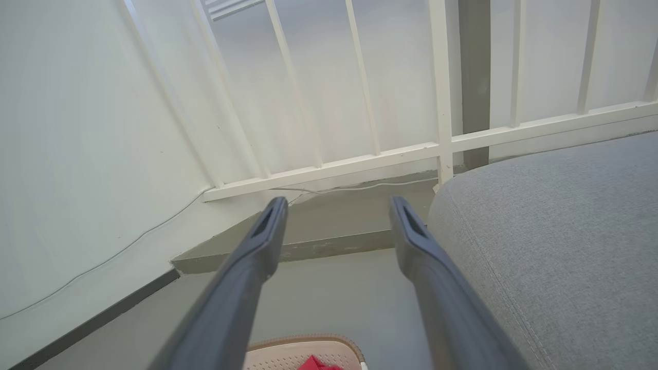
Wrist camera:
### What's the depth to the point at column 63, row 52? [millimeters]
625 millimeters

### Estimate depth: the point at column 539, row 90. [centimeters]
68.4 centimeters

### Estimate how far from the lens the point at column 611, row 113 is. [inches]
24.7 inches

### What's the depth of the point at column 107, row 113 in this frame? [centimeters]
71.1 centimeters

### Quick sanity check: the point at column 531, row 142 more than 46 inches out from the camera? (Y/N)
N

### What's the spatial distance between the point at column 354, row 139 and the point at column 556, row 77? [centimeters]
63.9 centimeters

